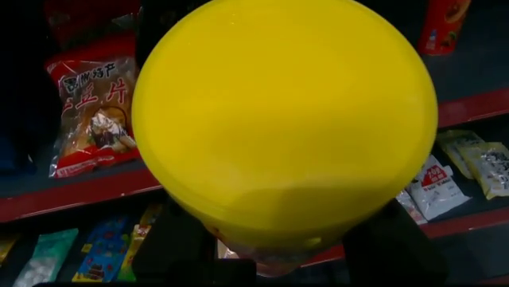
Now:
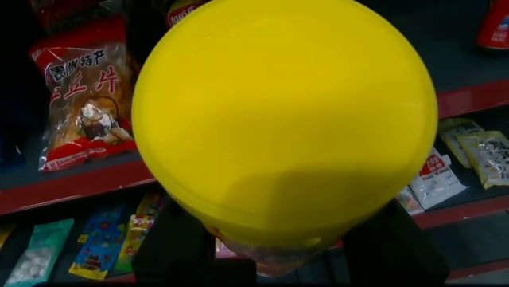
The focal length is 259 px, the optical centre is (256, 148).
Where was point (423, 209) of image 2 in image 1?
[426, 220]
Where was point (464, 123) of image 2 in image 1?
[465, 135]
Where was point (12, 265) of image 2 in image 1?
[15, 274]
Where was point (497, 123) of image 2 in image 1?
[498, 135]
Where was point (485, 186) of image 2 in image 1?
[488, 197]
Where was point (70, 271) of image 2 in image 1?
[73, 280]
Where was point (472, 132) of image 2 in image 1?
[473, 144]
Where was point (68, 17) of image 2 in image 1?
[82, 33]
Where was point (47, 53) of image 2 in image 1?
[61, 66]
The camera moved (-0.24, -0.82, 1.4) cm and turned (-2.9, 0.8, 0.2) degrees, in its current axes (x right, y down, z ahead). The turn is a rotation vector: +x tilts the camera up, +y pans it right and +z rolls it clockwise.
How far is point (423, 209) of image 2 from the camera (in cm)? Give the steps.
In image 1: (426, 220)
Lens distortion: small
Without the rotation = (426, 220) rotated by (2.9, -0.8, -0.2) degrees = (419, 205)
Parallax in x = 419 − 423 = -4 px, too small to triangulate
Depth ≈ 69.3 cm
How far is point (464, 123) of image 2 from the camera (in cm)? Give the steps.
In image 1: (465, 135)
Lens distortion: small
Without the rotation = (465, 135) rotated by (2.9, -0.8, -0.2) degrees = (460, 121)
Parallax in x = 460 − 464 = -4 px, too small to triangulate
Depth ≈ 82.7 cm
